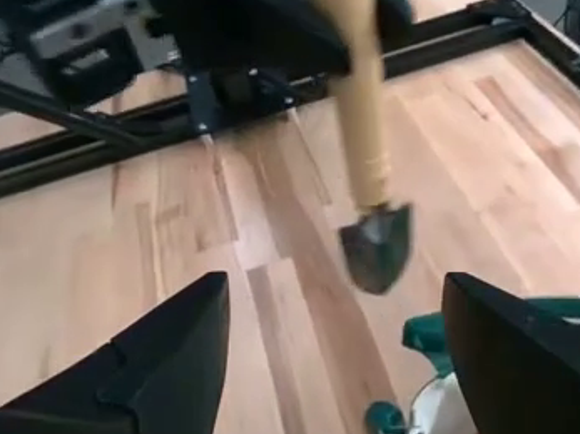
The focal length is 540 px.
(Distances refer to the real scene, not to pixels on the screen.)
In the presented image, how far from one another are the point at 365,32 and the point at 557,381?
0.11m

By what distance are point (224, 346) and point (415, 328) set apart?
201 millimetres

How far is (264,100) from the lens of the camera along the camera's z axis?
0.66 metres

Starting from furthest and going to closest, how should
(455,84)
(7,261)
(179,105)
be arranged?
1. (179,105)
2. (455,84)
3. (7,261)

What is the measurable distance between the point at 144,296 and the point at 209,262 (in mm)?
69

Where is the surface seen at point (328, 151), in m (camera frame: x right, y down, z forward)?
(0.043, -0.074, 0.605)

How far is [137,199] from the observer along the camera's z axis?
613 millimetres

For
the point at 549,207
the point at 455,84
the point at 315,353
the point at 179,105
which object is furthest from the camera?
the point at 179,105

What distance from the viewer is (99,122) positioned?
24.86 inches

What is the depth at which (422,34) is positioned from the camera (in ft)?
2.29

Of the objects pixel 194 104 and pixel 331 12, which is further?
pixel 194 104

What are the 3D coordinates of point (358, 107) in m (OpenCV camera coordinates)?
(0.022, -0.034, 0.169)

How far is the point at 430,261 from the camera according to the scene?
485 mm

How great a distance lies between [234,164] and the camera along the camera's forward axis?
24.50 inches

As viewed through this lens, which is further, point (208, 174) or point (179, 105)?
point (179, 105)

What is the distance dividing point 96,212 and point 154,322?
1.864 feet

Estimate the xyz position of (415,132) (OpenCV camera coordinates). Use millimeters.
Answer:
(140, -94, 599)

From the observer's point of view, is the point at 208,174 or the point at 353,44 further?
the point at 208,174

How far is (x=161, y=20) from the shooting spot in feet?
0.61

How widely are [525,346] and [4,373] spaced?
0.52 m

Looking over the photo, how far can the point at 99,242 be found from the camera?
58.1cm

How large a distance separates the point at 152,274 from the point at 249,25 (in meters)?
0.40

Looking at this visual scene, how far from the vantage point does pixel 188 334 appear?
76mm
